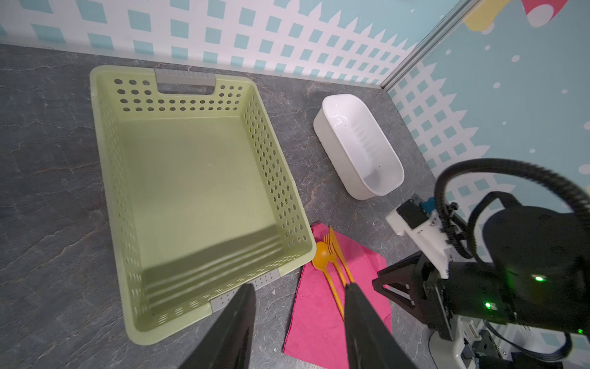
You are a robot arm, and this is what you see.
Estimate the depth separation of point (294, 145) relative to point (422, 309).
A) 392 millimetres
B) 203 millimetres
B)
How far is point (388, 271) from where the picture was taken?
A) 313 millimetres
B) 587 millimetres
A)
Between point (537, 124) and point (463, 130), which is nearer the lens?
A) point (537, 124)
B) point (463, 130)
A)
